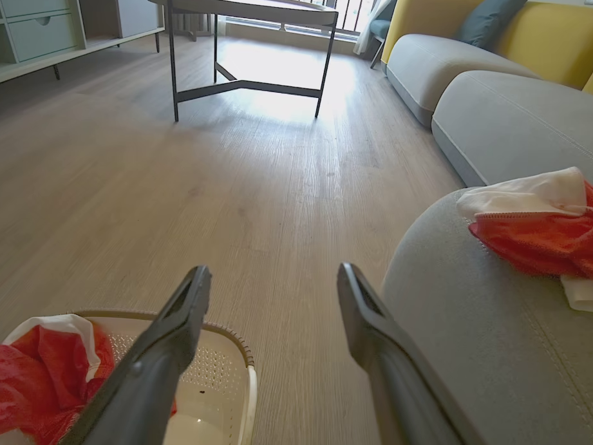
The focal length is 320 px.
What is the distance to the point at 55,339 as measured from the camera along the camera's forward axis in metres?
0.378

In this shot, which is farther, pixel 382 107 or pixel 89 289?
pixel 382 107

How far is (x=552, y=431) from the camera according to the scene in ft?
0.761

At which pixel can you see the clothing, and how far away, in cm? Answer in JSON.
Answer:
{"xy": [25, 378], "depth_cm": 34.1}

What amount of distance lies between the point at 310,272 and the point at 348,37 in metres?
3.298

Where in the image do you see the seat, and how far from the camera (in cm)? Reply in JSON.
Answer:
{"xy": [502, 325], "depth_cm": 30.5}

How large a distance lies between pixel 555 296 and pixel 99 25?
2.236 metres

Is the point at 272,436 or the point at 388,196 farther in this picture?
the point at 388,196

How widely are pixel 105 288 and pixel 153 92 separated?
1.304 metres

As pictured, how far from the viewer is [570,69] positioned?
146.6 cm

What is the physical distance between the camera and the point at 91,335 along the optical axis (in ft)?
1.341

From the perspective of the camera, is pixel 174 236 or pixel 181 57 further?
pixel 181 57

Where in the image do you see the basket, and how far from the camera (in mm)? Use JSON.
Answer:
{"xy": [238, 351], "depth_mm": 409}

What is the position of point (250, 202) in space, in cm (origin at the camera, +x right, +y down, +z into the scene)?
(-13.9, -5.8, 94.8)

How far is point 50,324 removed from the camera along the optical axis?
37.3cm

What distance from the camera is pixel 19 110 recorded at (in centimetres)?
122.5

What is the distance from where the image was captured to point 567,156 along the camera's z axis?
75.6cm

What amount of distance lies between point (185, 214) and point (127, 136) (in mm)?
554

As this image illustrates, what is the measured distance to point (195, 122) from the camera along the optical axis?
1.367m

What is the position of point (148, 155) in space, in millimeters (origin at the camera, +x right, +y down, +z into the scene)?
(-519, -234, 1080)
